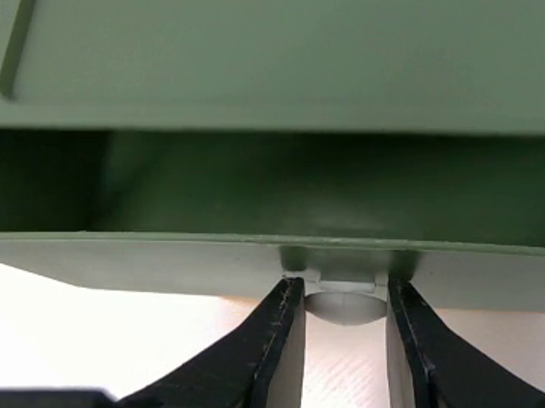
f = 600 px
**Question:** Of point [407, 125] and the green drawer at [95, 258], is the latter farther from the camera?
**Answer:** yes

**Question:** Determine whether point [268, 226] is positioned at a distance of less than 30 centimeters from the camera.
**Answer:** yes

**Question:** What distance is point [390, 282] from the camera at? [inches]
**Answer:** 5.5 inches

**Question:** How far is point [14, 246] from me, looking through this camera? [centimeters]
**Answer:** 13.7 centimeters

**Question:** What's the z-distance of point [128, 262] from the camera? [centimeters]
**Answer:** 14.6 centimeters

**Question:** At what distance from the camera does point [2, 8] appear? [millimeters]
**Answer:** 150 millimeters

